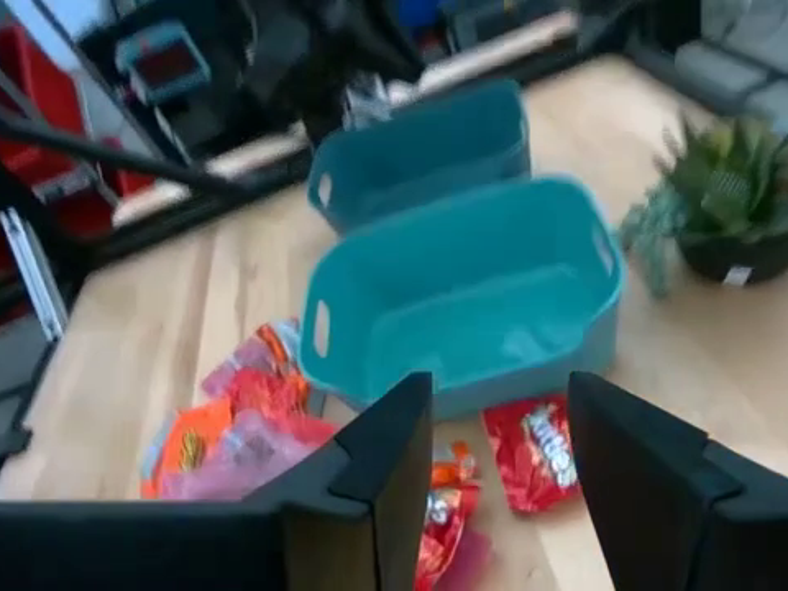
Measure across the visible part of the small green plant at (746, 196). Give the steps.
Physical span ≈ 7.1 cm
Edges: (711, 126), (766, 236)
Span in the image = sqrt((766 - 711)^2 + (236 - 126)^2) = 123 px
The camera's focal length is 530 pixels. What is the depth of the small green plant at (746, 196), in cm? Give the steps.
Depth = focal length * physical span / span in the image = 530 * 7.1 / 123 = 30.6 cm
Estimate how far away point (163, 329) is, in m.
0.543
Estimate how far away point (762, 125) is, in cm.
30.1
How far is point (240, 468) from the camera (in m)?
0.350
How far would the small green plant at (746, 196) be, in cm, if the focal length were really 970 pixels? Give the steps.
Depth = focal length * physical span / span in the image = 970 * 7.1 / 123 = 56.0 cm
